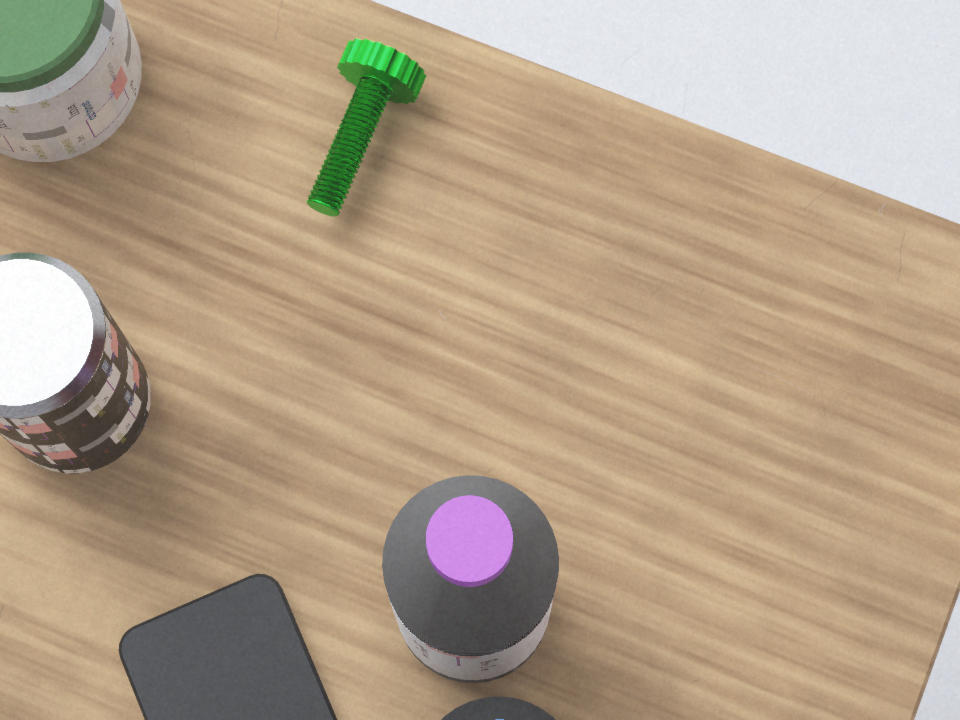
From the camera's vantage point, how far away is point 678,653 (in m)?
0.908

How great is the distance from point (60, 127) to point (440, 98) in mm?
171

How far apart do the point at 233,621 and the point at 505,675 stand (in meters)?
0.118

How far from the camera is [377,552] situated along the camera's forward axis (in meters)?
0.918

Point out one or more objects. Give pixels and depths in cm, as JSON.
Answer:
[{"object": "can", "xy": [65, 369], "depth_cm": 81.3}]

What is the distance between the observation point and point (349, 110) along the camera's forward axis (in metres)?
0.943

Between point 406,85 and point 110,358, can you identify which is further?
point 406,85

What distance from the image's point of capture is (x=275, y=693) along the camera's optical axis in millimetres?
896

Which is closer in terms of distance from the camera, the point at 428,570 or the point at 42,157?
the point at 428,570

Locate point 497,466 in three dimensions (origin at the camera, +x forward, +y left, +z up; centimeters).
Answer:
(92.7, -0.8, -4.6)

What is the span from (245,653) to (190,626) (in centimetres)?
2.6

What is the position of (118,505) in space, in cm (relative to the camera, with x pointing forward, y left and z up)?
(92.4, 15.7, -6.3)

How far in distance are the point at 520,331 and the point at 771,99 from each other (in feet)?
2.899

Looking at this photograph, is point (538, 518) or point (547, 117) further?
point (547, 117)

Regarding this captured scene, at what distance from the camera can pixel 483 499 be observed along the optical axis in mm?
735

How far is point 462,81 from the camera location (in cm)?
97.0

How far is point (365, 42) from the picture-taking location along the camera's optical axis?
0.936 metres

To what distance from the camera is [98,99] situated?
3.013ft
